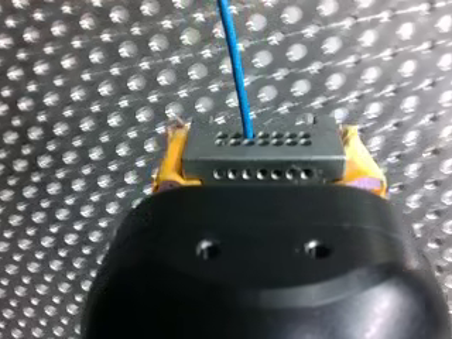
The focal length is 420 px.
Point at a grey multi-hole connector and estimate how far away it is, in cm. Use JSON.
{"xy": [293, 154], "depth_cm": 11.2}
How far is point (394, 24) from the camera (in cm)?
23.1
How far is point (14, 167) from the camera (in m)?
0.299
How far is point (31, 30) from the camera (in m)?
0.263
